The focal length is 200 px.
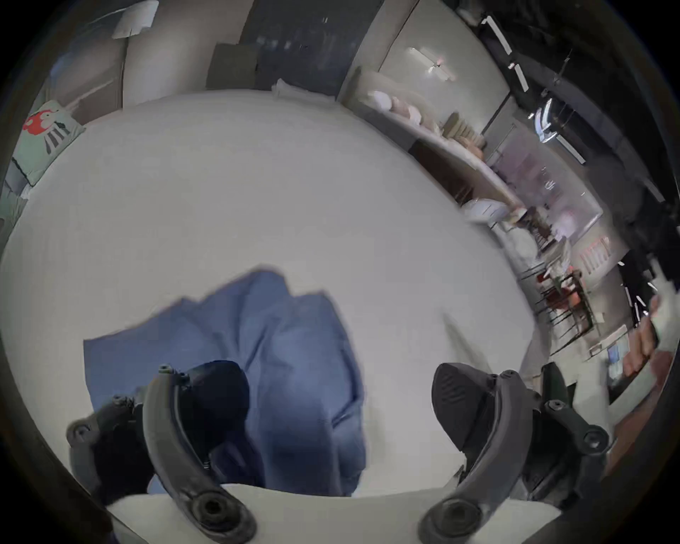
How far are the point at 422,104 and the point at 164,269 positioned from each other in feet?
12.429

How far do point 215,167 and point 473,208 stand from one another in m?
1.844

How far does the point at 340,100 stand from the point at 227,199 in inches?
119.29

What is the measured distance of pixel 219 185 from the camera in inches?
9.49

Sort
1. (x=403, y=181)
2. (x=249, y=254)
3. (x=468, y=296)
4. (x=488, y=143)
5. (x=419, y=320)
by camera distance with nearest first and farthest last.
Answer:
(x=249, y=254) < (x=419, y=320) < (x=468, y=296) < (x=403, y=181) < (x=488, y=143)

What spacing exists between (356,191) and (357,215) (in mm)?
73

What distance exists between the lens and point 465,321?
273mm

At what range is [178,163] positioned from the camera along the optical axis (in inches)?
9.33

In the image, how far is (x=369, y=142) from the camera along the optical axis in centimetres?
59.7

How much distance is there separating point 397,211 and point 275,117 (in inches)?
18.67

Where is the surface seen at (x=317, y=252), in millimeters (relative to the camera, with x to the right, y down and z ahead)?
(-27, -23, 238)

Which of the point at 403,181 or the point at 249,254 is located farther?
the point at 403,181

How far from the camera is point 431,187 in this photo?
0.561 meters

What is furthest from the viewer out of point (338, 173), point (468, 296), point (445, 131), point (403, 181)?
point (445, 131)

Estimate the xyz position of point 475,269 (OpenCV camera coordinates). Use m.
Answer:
(0.295, -0.004, 0.379)

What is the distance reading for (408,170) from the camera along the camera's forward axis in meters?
0.558

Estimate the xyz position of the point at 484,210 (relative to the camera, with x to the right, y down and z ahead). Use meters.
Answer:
(1.464, -0.619, 1.656)

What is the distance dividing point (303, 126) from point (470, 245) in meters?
0.565

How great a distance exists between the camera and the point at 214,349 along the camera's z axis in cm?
11.4

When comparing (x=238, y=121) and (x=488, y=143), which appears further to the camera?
(x=488, y=143)

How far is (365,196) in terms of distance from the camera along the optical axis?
354 mm

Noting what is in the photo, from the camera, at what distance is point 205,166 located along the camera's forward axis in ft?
0.834
